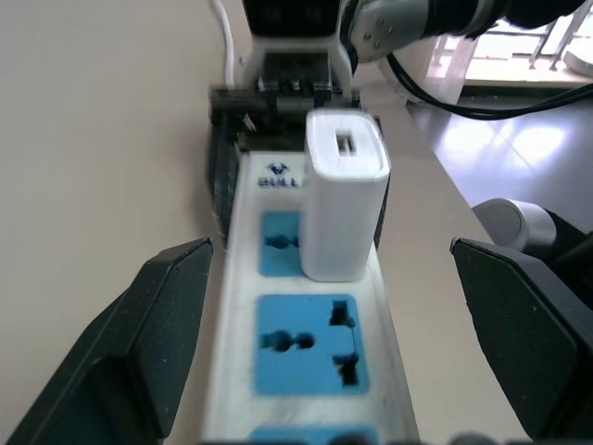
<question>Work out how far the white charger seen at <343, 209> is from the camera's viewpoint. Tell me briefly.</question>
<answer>Its depth is about 10 cm.</answer>
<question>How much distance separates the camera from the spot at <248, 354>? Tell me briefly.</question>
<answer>Roughly 10 cm.</answer>
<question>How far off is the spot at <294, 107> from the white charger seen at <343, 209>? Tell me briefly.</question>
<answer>About 11 cm, straight-line.</answer>
